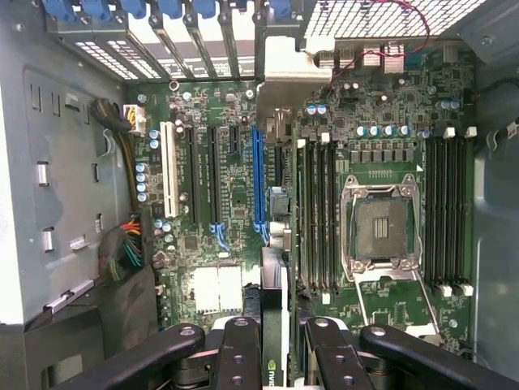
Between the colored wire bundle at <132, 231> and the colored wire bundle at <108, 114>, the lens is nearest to the colored wire bundle at <108, 114>.
